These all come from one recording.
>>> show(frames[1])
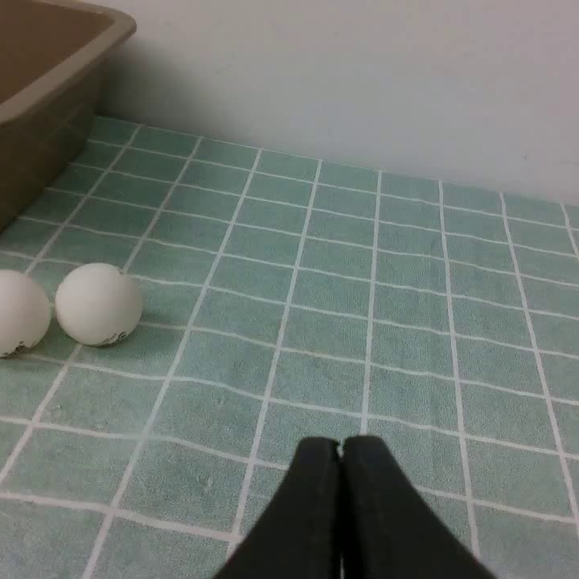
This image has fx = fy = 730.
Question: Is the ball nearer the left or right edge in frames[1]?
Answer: left

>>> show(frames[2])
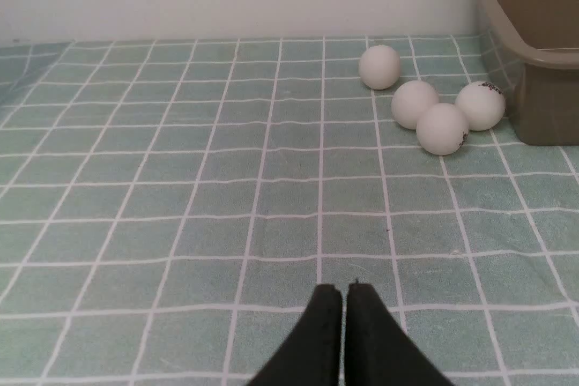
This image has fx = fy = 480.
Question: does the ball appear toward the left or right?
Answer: right

